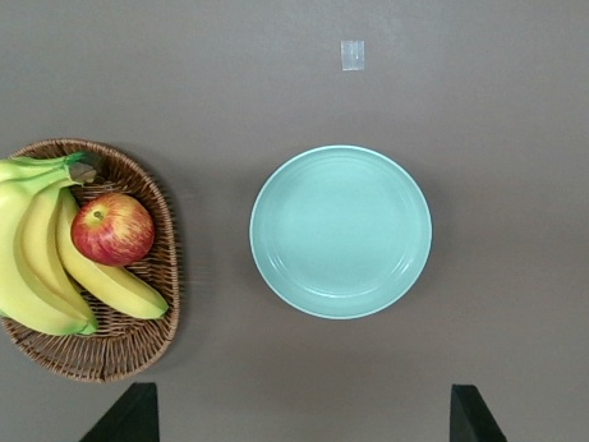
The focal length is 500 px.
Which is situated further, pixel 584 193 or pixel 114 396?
pixel 114 396

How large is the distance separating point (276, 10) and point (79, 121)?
0.801 ft

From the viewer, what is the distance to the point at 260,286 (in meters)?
0.588

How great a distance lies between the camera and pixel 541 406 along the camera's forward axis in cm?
60.2

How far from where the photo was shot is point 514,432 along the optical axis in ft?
2.012

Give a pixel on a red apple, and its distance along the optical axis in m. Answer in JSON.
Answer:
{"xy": [113, 228], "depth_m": 0.502}

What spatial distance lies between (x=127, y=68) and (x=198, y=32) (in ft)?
0.281

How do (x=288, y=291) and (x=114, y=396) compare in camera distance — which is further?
(x=114, y=396)

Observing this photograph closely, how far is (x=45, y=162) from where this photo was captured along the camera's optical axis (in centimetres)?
49.0

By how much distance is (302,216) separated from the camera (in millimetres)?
558

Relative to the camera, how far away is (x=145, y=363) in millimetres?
590

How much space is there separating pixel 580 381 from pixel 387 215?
1.074ft

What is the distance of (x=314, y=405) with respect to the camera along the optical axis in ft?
2.044

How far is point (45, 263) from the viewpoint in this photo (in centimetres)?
51.4

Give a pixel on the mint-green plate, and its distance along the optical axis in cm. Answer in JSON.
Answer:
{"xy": [341, 230], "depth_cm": 55.9}

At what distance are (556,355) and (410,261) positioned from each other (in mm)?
228

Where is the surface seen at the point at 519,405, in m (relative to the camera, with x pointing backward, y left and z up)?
(-0.603, -0.282, -0.232)

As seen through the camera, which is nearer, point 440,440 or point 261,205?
point 261,205

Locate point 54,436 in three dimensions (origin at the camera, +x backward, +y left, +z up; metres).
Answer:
(-0.661, 0.304, -0.273)

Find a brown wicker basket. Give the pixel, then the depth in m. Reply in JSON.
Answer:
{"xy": [115, 355], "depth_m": 0.605}
